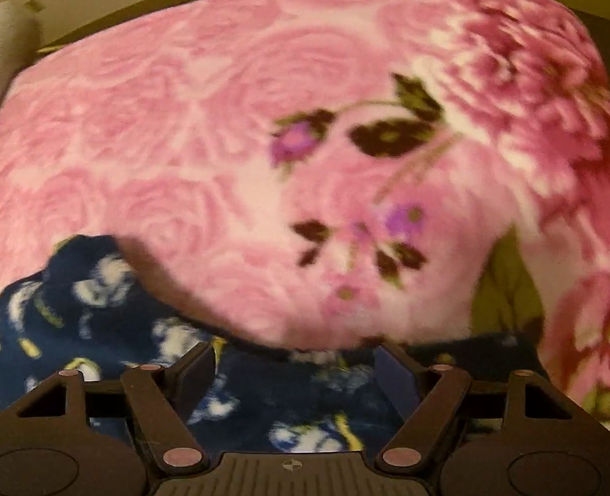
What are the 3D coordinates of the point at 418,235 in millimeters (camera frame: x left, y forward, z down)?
(-65, 207, -7)

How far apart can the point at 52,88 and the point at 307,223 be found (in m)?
0.433

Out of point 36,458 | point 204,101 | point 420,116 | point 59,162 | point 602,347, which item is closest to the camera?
point 36,458

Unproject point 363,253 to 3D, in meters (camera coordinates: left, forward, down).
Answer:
(-0.034, 0.216, 0.003)

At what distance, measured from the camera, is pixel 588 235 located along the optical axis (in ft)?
0.567

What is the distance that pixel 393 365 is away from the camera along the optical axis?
0.110 m

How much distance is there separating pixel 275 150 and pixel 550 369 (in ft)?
0.729

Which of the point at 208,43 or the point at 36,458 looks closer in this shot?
the point at 36,458

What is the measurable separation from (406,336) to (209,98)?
0.767ft

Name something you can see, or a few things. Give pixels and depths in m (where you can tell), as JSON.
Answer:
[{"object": "pink blanket", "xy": [292, 138], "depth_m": 0.248}, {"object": "navy garment", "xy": [102, 328]}]

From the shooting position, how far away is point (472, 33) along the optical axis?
22.3 centimetres

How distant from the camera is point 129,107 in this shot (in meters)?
0.315

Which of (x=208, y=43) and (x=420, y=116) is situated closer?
(x=420, y=116)

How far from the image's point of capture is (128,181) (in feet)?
0.954

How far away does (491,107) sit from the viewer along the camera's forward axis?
8.15 inches

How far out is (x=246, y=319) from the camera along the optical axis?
0.229 m

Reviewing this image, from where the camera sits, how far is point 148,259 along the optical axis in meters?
0.265

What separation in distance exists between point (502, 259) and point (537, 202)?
0.042 meters
